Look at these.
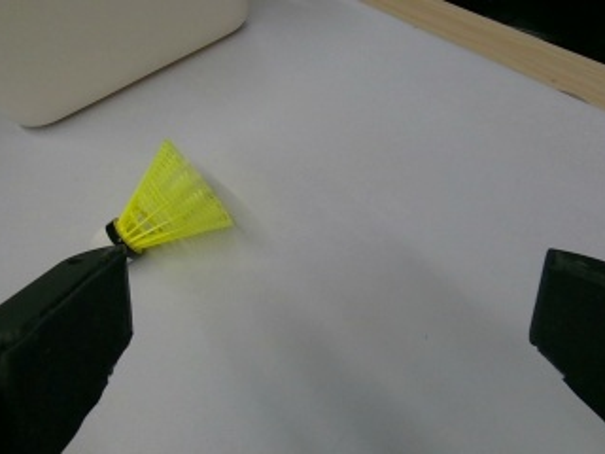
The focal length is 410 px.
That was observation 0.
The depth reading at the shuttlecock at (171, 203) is 0.226 m.
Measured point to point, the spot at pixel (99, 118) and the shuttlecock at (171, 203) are 0.165 m apart.
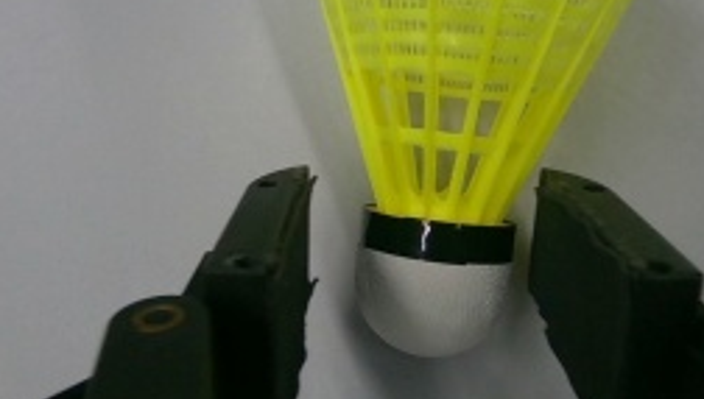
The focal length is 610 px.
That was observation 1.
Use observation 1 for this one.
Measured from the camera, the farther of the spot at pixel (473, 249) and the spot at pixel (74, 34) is the spot at pixel (74, 34).
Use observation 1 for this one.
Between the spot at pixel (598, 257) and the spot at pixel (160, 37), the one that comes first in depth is the spot at pixel (598, 257).
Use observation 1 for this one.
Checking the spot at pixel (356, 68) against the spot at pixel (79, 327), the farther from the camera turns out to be the spot at pixel (79, 327).
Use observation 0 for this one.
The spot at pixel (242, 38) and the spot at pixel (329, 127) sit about 0.152 m from each other.
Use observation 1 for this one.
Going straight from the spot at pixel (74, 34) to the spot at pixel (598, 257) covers 0.129 m.
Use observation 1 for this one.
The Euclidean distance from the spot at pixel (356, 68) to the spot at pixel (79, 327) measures 0.087 m.
